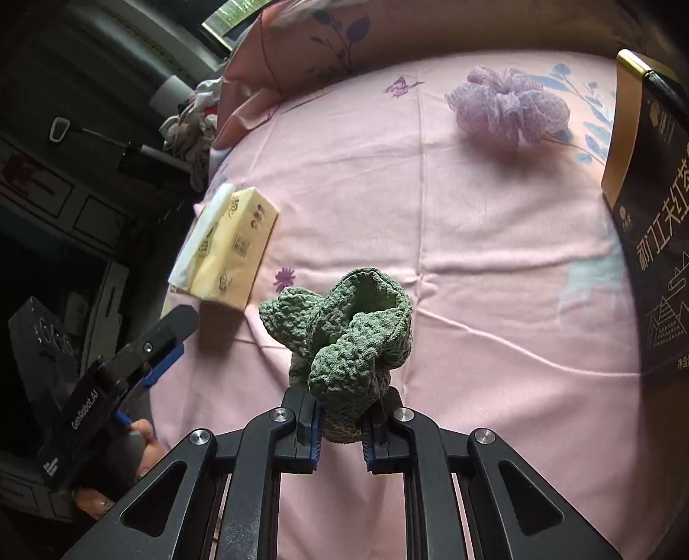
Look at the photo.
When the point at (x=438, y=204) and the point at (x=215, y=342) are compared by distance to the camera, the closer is the point at (x=438, y=204).
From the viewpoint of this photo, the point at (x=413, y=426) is 7 cm away.
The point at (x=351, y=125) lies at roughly 29 cm from the camera.
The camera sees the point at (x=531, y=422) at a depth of 11 cm.
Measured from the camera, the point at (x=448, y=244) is 18 cm away.
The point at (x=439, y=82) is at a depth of 25 cm.
